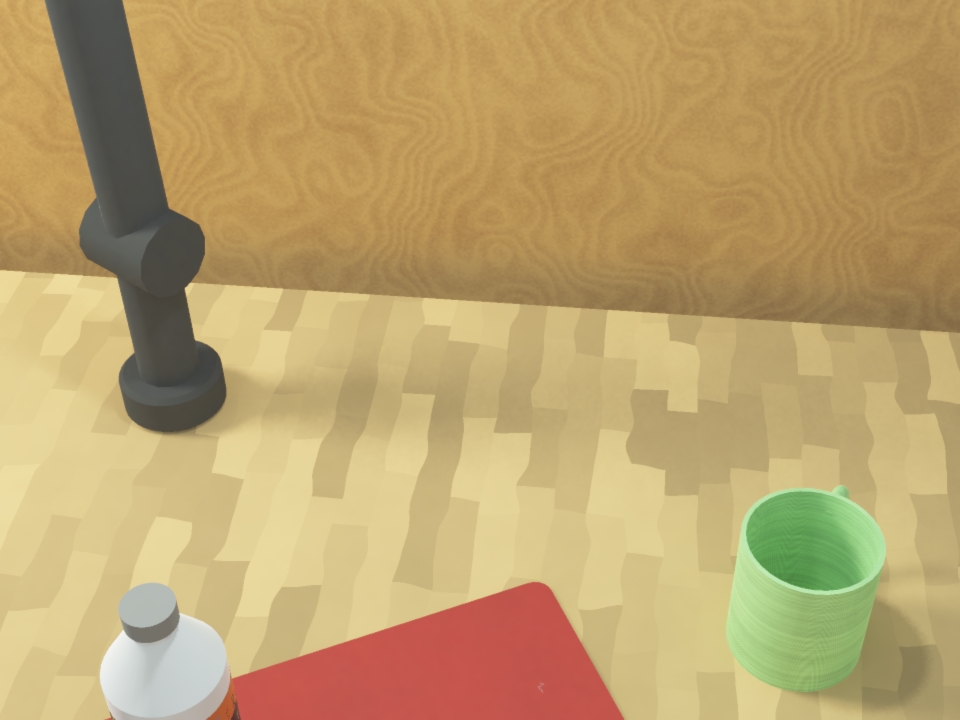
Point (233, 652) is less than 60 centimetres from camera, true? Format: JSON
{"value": false}

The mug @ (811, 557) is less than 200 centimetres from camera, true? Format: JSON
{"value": true}

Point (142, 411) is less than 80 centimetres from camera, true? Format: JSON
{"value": false}

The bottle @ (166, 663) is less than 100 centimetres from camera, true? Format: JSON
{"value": true}

